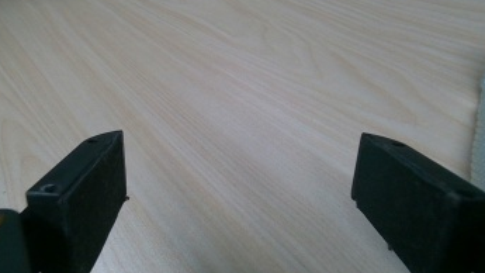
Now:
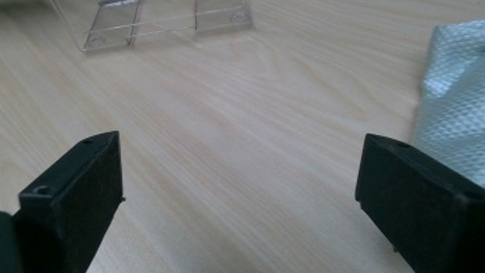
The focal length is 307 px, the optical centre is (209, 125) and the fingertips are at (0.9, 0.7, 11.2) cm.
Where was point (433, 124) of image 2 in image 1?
out of view
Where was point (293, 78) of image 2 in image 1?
[332, 74]
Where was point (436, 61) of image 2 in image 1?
out of view
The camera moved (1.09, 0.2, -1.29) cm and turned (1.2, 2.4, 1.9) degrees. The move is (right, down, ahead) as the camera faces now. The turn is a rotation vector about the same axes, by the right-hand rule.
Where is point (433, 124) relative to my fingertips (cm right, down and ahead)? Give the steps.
Match in image 1: out of view, so can't triangulate
Depth by eye ~ 14.7 cm
Right of the camera ~ 10.9 cm
Down from the camera ~ 0.0 cm
From the fingertips = (right, down, depth) - fingertips = (10.9, 0.0, 14.7) - (0.9, 0.7, 11.2) = (10.0, -0.7, 3.5) cm
Is that point where the fingertips would close? no
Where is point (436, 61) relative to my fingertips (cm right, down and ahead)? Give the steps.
Match in image 1: out of view, so can't triangulate
Depth by eye ~ 17.3 cm
Right of the camera ~ 13.0 cm
Down from the camera ~ -3.6 cm
From the fingertips = (right, down, depth) - fingertips = (13.0, -3.6, 17.3) - (0.9, 0.7, 11.2) = (12.1, -4.3, 6.1) cm
Is that point where the fingertips would close? no
